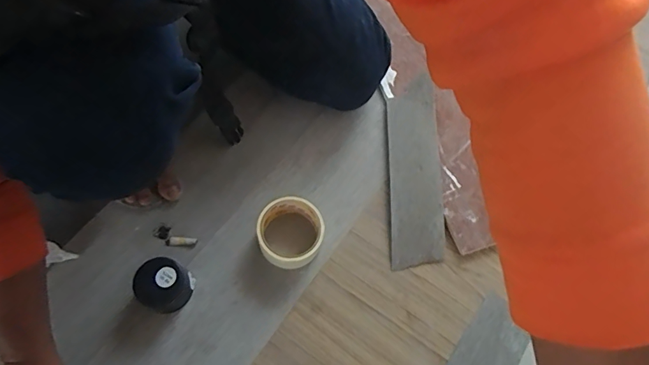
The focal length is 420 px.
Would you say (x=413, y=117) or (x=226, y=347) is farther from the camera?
(x=413, y=117)

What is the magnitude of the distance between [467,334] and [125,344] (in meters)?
0.457

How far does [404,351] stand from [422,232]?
17.0 cm

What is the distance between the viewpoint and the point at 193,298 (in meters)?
0.583

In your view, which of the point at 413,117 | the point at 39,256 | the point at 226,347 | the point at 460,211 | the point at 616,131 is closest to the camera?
the point at 616,131

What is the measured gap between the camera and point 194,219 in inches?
24.64

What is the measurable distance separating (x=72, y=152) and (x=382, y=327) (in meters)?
0.438

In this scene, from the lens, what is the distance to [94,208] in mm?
616

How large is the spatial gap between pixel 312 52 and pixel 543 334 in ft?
1.522

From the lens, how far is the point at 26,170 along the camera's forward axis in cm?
31.5

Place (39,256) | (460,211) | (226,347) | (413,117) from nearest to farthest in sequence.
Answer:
1. (39,256)
2. (226,347)
3. (460,211)
4. (413,117)

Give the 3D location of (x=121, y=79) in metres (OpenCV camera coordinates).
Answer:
(-0.137, -0.070, 0.288)

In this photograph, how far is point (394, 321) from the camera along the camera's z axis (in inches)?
23.08

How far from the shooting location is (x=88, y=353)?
0.535m

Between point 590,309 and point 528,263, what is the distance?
0.113 feet

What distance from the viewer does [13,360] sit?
0.441 metres

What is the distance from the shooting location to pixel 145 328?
56.2cm

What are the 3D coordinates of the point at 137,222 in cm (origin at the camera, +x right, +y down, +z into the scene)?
(-26.9, 5.7, 61.0)

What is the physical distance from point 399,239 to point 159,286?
33.8 centimetres

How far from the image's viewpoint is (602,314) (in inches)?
8.00

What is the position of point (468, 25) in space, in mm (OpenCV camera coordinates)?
(64, -69, 188)

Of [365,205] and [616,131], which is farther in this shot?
[365,205]

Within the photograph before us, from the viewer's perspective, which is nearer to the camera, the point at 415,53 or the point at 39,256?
the point at 39,256
